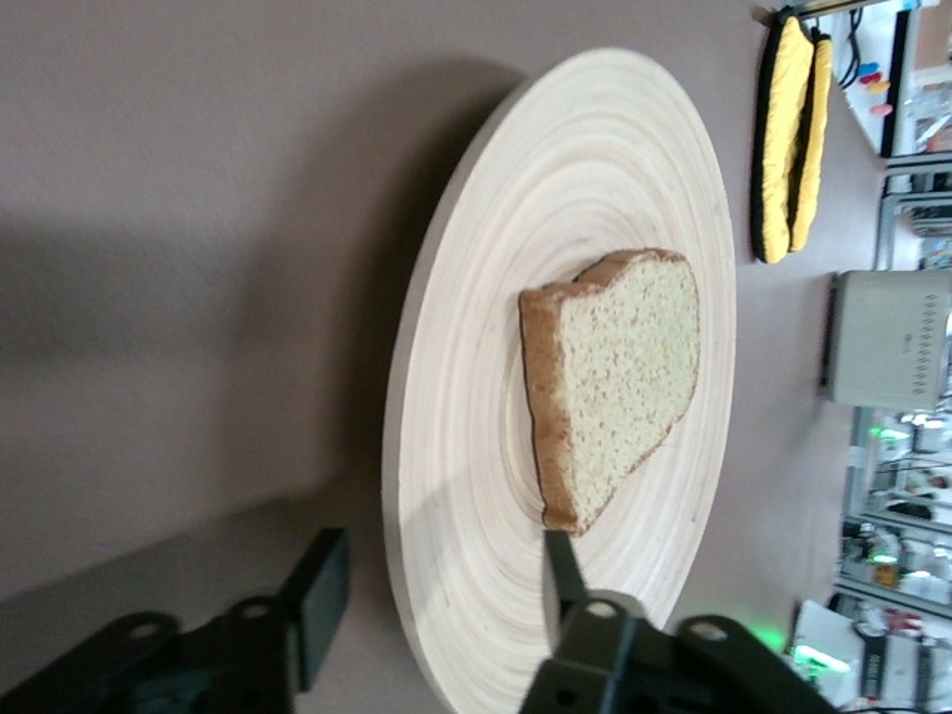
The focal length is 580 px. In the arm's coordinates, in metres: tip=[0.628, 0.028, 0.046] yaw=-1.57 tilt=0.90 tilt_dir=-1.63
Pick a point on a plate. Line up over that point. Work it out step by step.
Plate: pixel (592, 164)
Going straight down, the gripper lands at: (415, 569)
Offset right in the picture ≈ 0.126 m
Offset up in the picture ≈ 0.136 m
Picture right, in the arm's axes = (cos(yaw), sin(yaw)) = (cos(-1.57), sin(-1.57)) = (0.001, -1.000)
Picture up, in the arm's axes = (-sin(yaw), cos(yaw)) = (1.000, 0.001)
Move = offset right · picture right + offset up · picture up = 0.126 · (0.001, -1.000) + 0.136 · (1.000, 0.001) = (0.136, -0.126) m
Target = tip + move = (0.628, 0.028) + (0.136, -0.126) = (0.764, -0.098) m
Length of the move = √(0.136² + (-0.126)²) = 0.185 m
Already lined up (within 0.02 m)? 0.185 ≥ 0.02, so no
